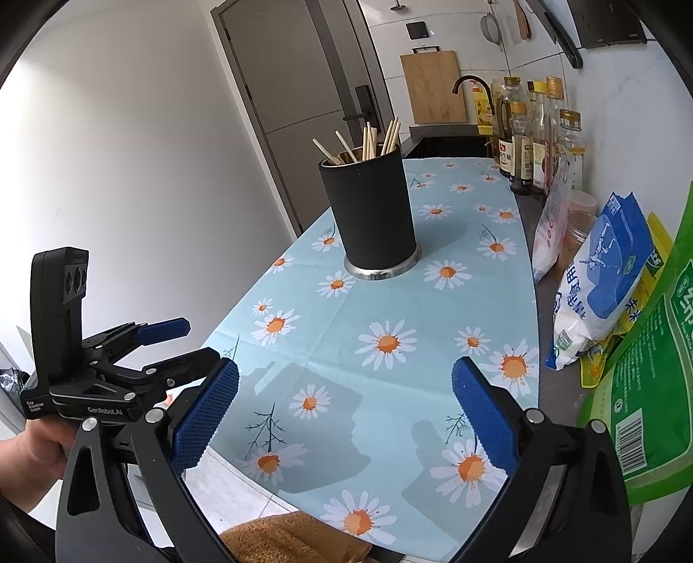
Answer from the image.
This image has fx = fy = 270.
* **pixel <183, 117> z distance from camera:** 41.6 inches
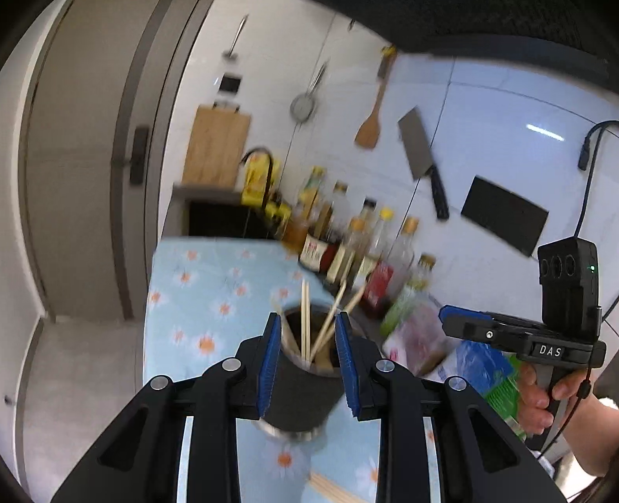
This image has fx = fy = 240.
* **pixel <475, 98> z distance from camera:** 13.8 inches
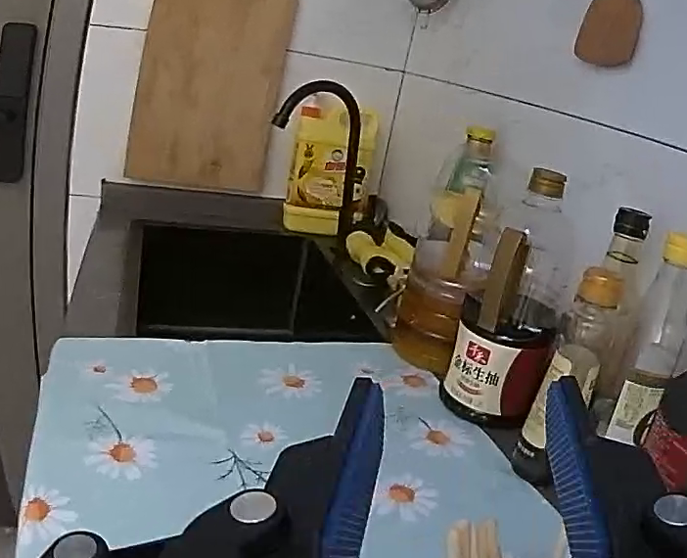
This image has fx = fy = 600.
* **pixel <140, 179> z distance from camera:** 40.3 inches
